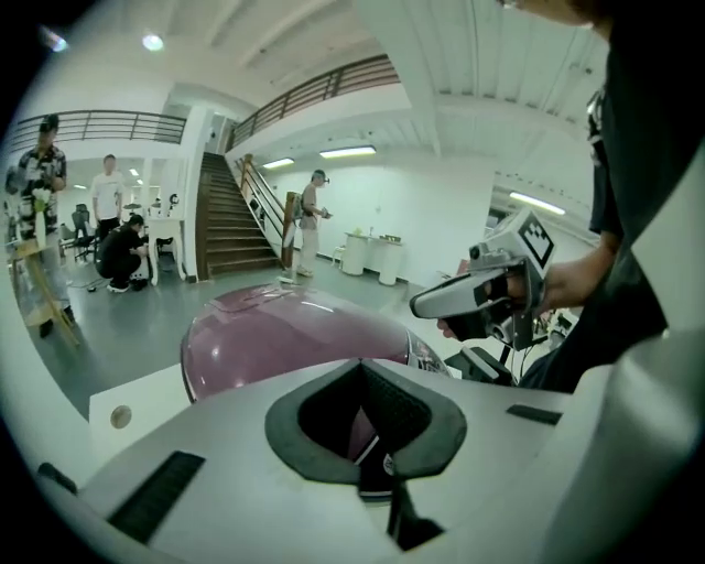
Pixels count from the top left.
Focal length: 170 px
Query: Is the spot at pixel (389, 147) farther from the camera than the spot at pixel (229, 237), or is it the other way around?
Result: the spot at pixel (389, 147)
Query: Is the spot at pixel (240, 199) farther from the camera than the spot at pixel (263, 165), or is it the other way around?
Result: the spot at pixel (263, 165)
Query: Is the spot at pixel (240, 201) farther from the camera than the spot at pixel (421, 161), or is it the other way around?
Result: the spot at pixel (240, 201)
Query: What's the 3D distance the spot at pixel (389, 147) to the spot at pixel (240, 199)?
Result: 10.8 ft
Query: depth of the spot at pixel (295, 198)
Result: 7.9 ft
